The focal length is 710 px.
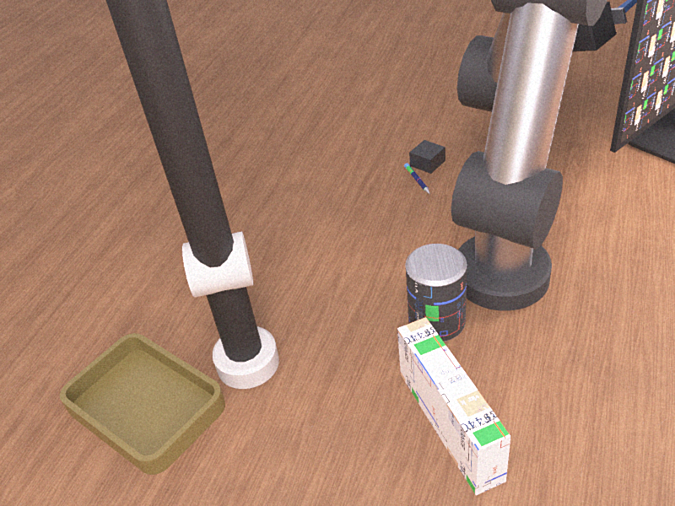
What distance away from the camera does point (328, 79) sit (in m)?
1.447

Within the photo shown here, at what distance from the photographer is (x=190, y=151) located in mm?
660

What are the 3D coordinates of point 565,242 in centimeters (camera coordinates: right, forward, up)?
(32.8, 102.3, 1.5)

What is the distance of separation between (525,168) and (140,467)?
56.2 centimetres

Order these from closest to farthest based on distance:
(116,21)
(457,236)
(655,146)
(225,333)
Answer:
(116,21), (225,333), (457,236), (655,146)

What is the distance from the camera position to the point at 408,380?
852 mm

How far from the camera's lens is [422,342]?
2.627ft

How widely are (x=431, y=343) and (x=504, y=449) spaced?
14.1cm

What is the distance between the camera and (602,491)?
0.742 meters

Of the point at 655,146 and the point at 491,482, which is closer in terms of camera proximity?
the point at 491,482

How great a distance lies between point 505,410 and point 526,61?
1.303 ft

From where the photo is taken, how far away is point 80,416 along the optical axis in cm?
84.9

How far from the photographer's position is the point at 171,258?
3.570ft

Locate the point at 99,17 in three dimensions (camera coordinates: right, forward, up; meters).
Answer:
(-0.603, 1.810, 0.599)

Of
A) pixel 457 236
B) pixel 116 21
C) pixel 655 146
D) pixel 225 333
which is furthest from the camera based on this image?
pixel 655 146

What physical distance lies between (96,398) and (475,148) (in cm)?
72.5

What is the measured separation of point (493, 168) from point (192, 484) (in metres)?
0.504

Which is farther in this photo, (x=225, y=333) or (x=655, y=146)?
(x=655, y=146)

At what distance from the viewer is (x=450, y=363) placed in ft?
2.545

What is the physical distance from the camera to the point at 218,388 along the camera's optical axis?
85.8cm

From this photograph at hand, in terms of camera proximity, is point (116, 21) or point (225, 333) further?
point (225, 333)

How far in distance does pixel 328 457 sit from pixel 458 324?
0.769 feet

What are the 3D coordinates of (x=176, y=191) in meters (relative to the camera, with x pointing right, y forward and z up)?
(-0.156, 0.694, 0.060)
